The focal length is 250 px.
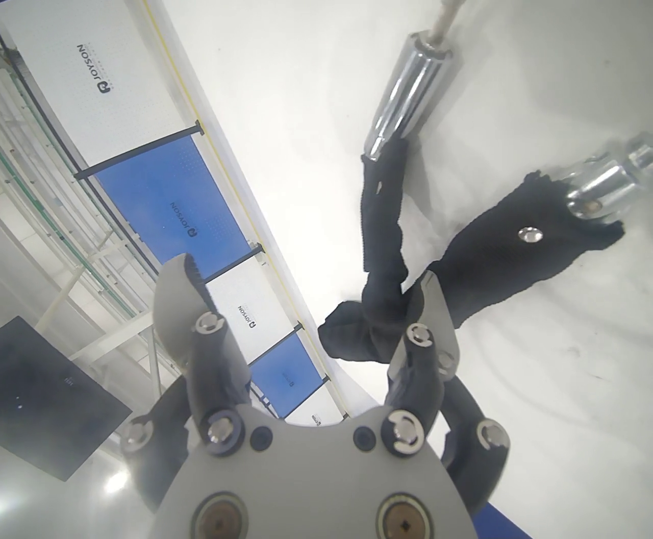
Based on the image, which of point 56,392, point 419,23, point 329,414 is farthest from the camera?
point 329,414

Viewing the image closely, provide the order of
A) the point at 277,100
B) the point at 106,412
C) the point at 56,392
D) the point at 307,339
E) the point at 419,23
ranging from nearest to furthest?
the point at 419,23 → the point at 277,100 → the point at 56,392 → the point at 106,412 → the point at 307,339

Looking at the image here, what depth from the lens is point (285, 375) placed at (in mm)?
3859

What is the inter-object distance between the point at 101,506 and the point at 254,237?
493.1 cm

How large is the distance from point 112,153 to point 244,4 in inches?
107.45

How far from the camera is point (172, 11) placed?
9.37 inches

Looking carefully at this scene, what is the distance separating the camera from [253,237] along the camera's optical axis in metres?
3.040

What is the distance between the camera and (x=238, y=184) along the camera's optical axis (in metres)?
2.461

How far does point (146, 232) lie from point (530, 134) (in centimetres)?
291.5

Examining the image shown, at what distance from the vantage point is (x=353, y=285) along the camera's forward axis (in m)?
0.256

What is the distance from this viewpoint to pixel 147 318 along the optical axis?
3.098m

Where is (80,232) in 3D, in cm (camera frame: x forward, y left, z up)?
(458.4, 469.1, 74.4)

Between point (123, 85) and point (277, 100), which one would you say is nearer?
point (277, 100)

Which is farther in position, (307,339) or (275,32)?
(307,339)

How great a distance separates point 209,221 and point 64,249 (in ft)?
13.069

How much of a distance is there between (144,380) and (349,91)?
6.165 m

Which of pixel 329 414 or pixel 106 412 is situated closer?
pixel 106 412

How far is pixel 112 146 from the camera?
204.1cm

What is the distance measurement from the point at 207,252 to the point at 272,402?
8.679 feet

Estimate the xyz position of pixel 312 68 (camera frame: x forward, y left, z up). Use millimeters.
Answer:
(141, 2, 121)

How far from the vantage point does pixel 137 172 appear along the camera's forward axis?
86.78 inches

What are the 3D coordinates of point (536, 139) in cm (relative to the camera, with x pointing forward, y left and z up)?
(7.9, -7.7, 4.5)

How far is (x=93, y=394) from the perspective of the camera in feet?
8.426
